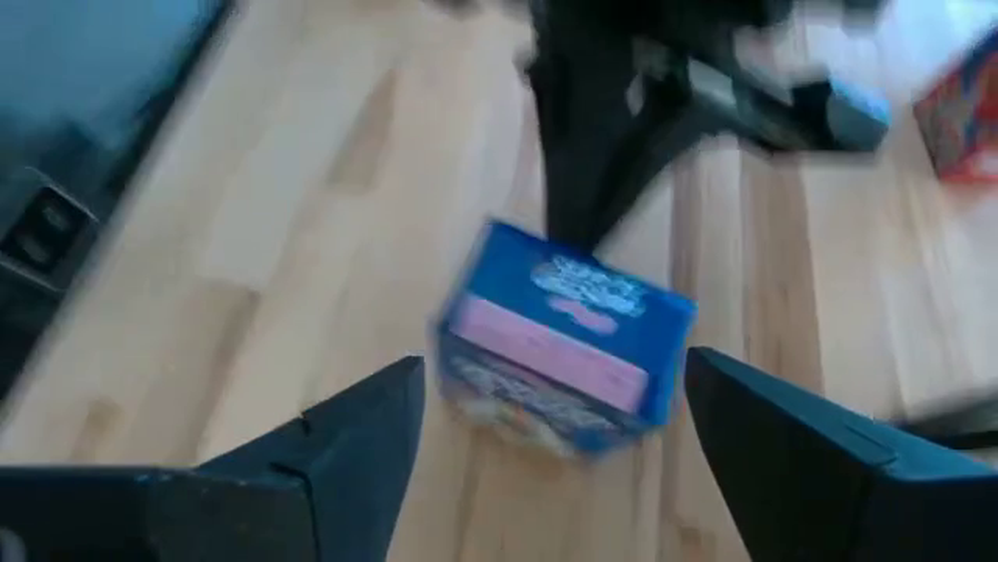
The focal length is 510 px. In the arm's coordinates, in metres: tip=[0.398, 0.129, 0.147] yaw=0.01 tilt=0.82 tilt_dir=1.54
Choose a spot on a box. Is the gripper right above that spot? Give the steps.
Box: at (563, 334)
Spot straight below the gripper: (512, 461)
Error right in the image ~ 0.007 m
Error up in the image ~ 0.020 m
Image right, in the arm's axes = (cos(yaw), sin(yaw)) = (cos(0.01), sin(0.01)) = (1.000, 0.010)
Image up, in the arm's axes = (-sin(yaw), cos(yaw)) = (-0.010, 1.000)
Move = error right * image right + error up * image up = 0.007 * (1.000, 0.010) + 0.020 * (-0.010, 1.000) = (0.007, 0.020) m
New position = tip + move = (0.398, 0.129) + (0.007, 0.020) = (0.405, 0.149) m
Length of the move = sqrt(0.007**2 + 0.020**2) = 0.021 m
Lined up (within 0.02 m)? 0.021 >= 0.02, so no
